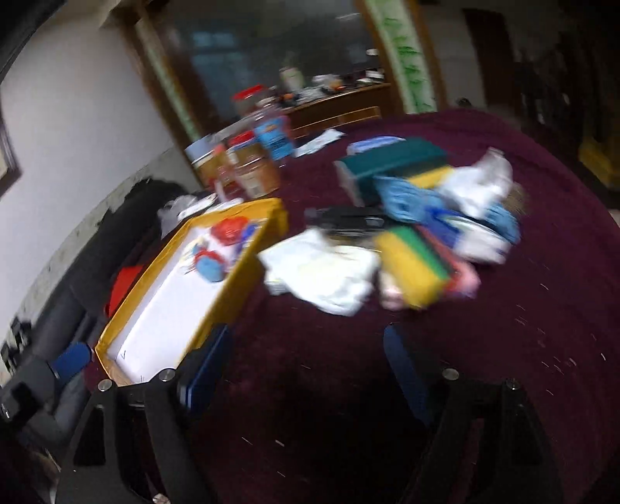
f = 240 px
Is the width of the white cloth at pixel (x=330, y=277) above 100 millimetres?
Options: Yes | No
No
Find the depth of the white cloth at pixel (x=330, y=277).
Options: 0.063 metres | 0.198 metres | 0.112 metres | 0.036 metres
0.198 metres
